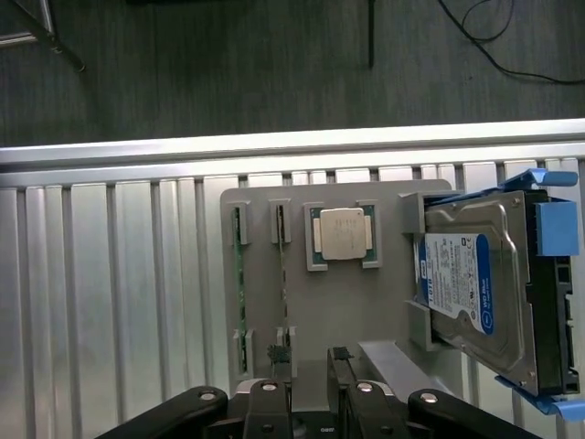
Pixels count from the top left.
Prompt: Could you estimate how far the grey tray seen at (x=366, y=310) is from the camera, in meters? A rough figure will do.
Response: 0.32

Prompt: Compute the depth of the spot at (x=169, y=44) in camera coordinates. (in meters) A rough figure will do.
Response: 1.18

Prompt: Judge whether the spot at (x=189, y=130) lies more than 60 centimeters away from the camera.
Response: yes

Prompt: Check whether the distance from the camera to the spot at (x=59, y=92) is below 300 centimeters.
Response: yes

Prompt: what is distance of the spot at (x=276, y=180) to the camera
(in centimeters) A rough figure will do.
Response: 33

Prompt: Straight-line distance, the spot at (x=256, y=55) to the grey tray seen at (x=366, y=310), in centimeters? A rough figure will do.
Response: 110

